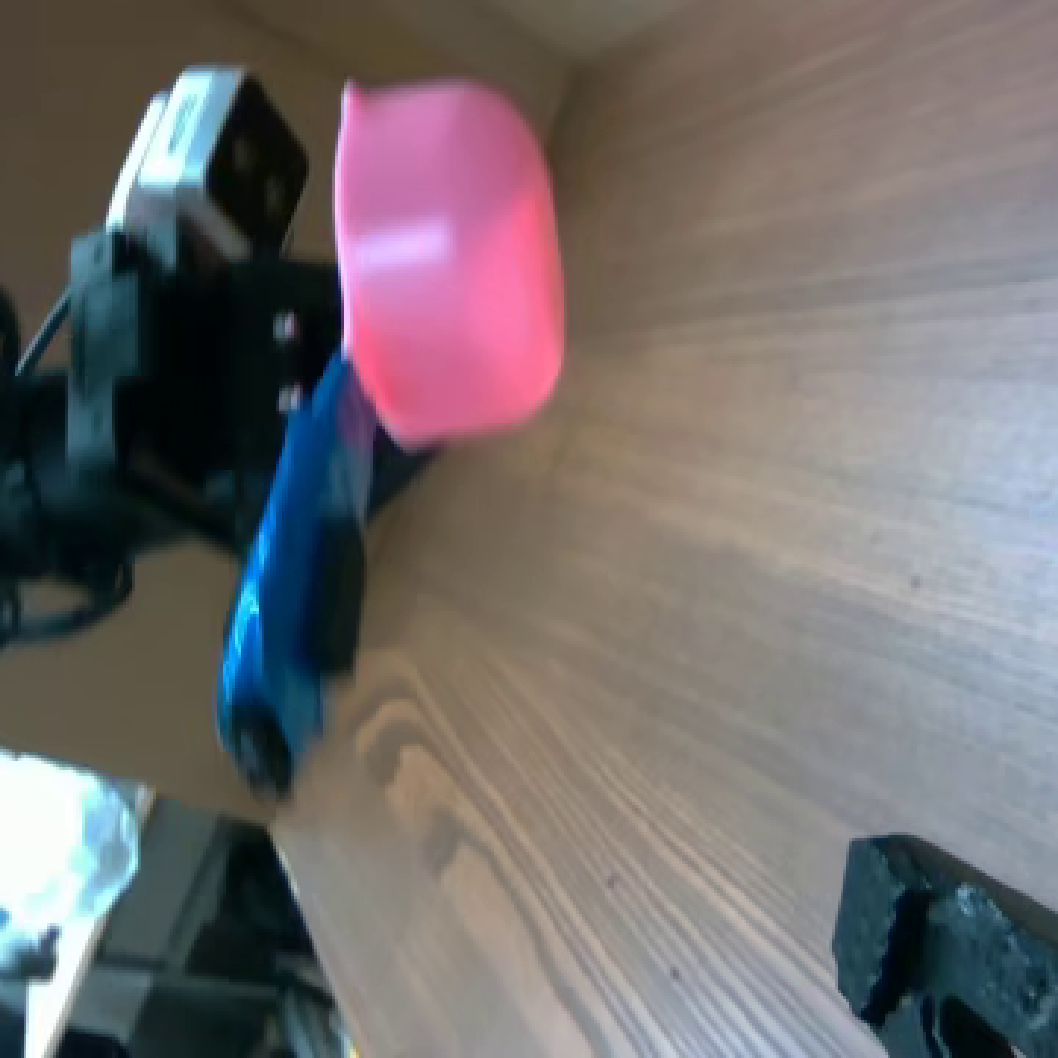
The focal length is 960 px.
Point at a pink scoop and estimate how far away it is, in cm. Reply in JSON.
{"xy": [439, 195], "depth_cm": 17.3}
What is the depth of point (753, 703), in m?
0.434
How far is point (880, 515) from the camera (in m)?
0.404
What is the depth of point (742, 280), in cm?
54.4
